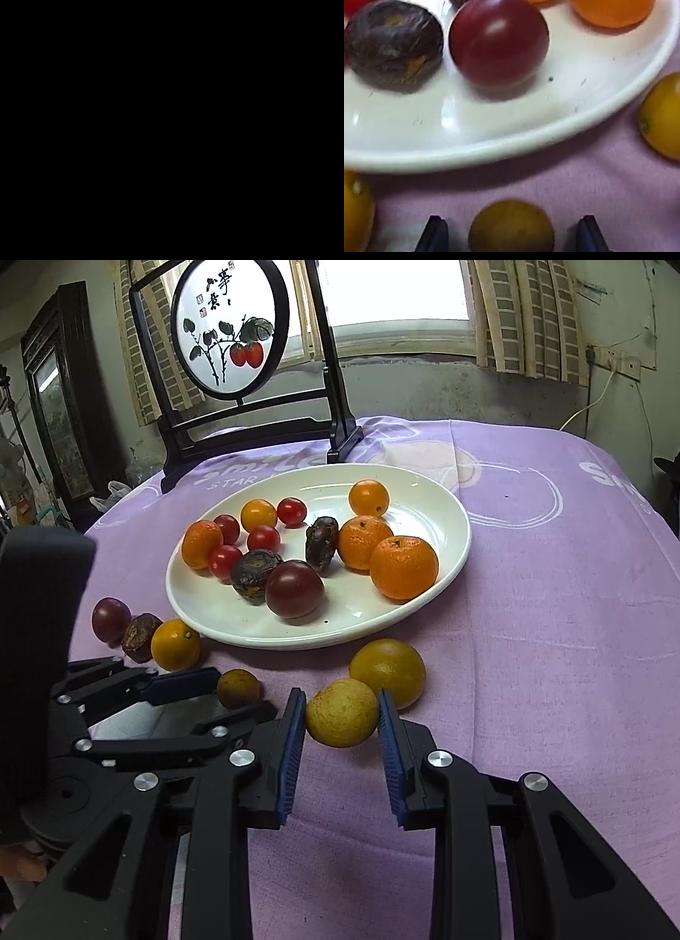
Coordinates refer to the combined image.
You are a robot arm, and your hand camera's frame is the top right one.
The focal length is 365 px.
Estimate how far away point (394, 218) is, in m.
0.127
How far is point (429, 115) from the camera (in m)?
0.144
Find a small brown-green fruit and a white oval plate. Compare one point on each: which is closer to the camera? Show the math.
Small brown-green fruit: pixel (510, 237), depth ≈ 10.7 cm
White oval plate: pixel (375, 126), depth ≈ 13.9 cm
Compare the depths: 10.7 < 13.9
Closer: small brown-green fruit
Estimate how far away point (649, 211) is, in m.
0.134
